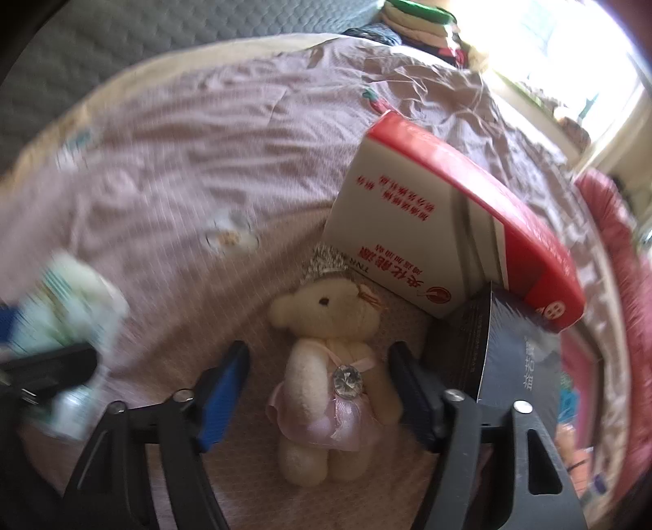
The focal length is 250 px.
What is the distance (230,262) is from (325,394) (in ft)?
0.289

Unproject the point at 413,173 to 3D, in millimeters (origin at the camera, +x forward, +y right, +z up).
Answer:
(97, 40, 46)

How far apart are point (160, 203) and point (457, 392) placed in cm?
19.2

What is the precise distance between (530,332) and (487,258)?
0.048 meters

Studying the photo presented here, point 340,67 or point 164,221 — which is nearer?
point 164,221

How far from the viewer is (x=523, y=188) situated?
0.305m

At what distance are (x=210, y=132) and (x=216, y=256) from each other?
13.3 centimetres

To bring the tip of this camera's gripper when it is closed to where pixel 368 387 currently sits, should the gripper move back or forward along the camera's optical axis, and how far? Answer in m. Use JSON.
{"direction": "back", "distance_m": 0.032}

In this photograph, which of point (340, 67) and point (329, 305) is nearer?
point (329, 305)

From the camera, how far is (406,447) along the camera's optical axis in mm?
118

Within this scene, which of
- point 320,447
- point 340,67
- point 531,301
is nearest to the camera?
point 320,447

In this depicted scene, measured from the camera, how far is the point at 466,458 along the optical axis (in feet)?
0.146

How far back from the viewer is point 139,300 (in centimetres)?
11.0

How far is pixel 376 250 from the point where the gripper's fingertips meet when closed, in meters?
0.060

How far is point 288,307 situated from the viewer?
0.379ft

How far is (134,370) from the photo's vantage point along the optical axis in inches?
3.78

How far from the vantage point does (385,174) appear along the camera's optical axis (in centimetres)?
10.2

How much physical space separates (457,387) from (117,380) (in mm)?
167

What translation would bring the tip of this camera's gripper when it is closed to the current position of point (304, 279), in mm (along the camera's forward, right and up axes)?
(1, -10, 37)

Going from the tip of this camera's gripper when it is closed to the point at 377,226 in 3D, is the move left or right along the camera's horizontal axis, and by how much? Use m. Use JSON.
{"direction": "right", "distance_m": 0.027}

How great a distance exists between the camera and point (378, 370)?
0.334 feet

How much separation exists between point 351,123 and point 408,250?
203mm

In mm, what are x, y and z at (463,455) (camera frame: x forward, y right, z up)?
(46, 37, -46)

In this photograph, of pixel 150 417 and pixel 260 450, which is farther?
pixel 260 450

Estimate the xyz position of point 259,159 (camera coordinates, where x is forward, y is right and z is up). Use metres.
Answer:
(0.179, -0.049, 0.095)

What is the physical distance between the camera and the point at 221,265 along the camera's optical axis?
13.3 cm

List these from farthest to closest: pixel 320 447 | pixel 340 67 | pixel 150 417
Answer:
pixel 340 67 > pixel 320 447 > pixel 150 417
